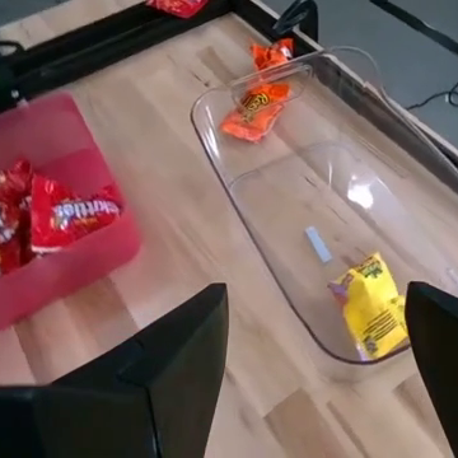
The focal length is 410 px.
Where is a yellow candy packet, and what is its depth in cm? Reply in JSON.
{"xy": [365, 290], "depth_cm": 32.6}
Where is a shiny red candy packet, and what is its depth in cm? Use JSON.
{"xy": [68, 215], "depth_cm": 37.8}
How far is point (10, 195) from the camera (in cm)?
39.6
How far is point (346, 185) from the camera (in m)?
0.42
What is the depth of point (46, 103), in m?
0.41
